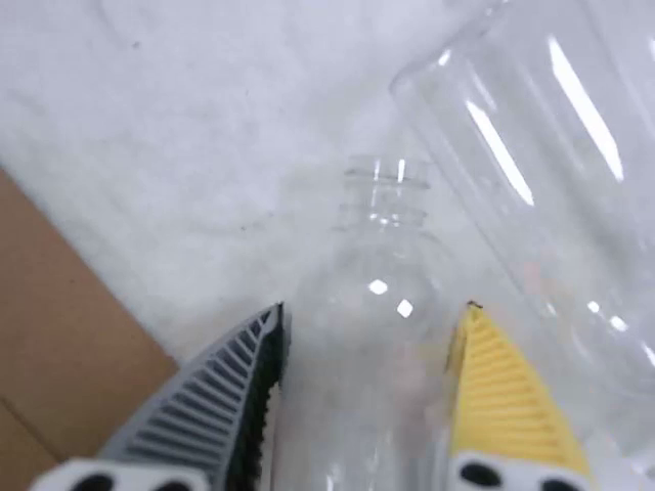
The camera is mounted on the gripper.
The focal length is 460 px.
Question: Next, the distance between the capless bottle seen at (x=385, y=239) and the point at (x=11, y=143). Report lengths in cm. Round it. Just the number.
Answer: 12

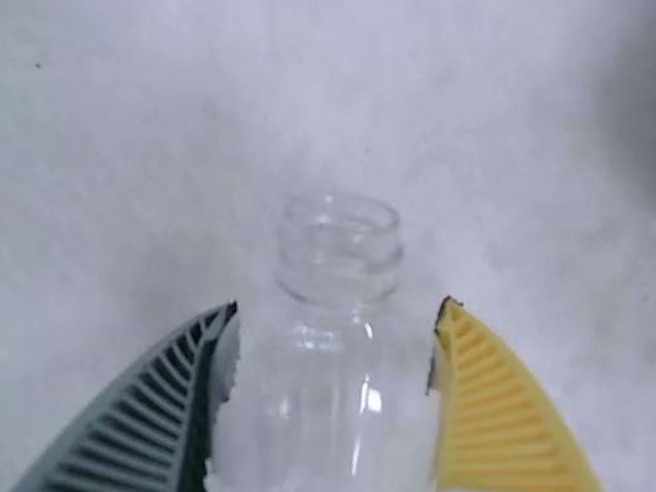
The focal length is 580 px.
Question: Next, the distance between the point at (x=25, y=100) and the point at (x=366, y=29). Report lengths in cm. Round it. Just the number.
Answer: 10

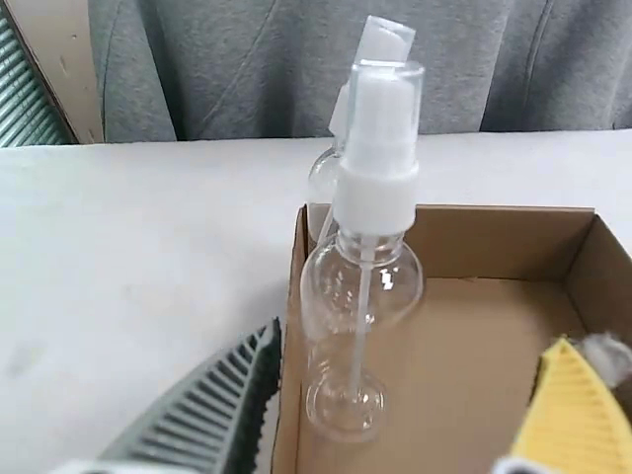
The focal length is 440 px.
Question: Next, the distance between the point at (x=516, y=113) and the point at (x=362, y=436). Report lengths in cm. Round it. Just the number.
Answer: 36

